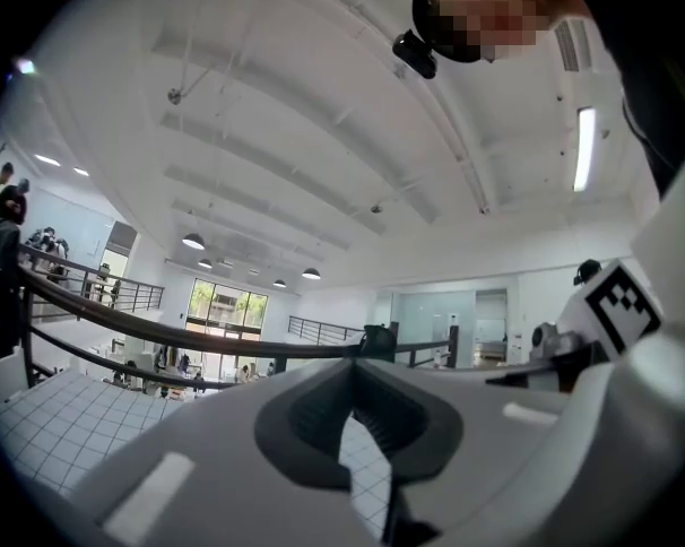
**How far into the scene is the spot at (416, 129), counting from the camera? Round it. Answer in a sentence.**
The camera is separated from the spot at (416, 129) by 176 centimetres.

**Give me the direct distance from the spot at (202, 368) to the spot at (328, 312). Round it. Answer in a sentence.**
A straight line from the spot at (202, 368) to the spot at (328, 312) would be 520 centimetres long.

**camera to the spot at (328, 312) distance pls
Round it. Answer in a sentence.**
The camera is separated from the spot at (328, 312) by 570 centimetres.

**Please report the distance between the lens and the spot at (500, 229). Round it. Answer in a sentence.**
The spot at (500, 229) has a depth from the camera of 247 centimetres.

